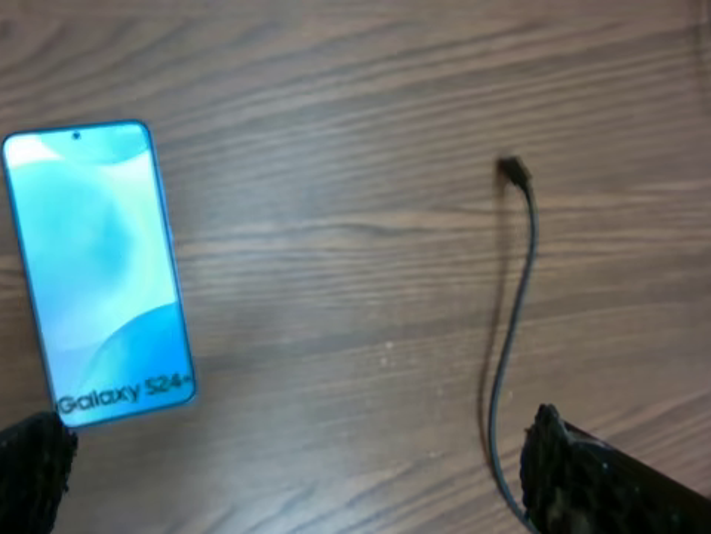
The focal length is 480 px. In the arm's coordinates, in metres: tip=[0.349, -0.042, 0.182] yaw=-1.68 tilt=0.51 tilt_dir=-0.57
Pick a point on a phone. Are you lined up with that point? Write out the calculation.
Phone: at (83, 175)
Where the gripper would land: (220, 323)
Error right in the picture ≈ -0.074 m
Error up in the picture ≈ 0.082 m
Picture right, in the arm's axes = (cos(yaw), sin(yaw)) = (cos(-1.68), sin(-1.68)) = (-0.109, -0.994)
Picture up, in the arm's axes = (-sin(yaw), cos(yaw)) = (0.994, -0.109)
Move = error right × picture right + error up × picture up = -0.074 × (-0.109, -0.994) + 0.082 × (0.994, -0.109) = (0.090, 0.065) m
Goal = tip + move = (0.349, -0.042) + (0.090, 0.065) = (0.439, 0.023) m
Distance to move = √(0.090² + 0.065²) = 0.111 m
Lined up (within 0.02 m)? 0.111 ≥ 0.02, so no
